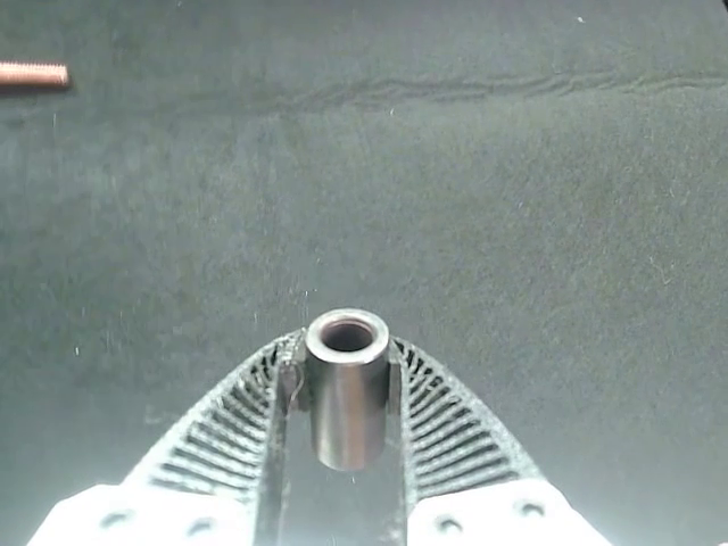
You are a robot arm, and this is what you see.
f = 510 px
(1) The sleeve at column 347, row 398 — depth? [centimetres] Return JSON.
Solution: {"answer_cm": 12.3}
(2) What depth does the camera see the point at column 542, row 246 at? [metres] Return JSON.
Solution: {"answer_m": 0.314}
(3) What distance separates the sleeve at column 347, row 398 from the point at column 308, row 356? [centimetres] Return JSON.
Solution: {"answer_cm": 1.4}
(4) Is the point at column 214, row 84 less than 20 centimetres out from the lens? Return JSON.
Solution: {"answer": false}
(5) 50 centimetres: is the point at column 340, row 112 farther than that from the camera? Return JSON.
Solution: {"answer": false}
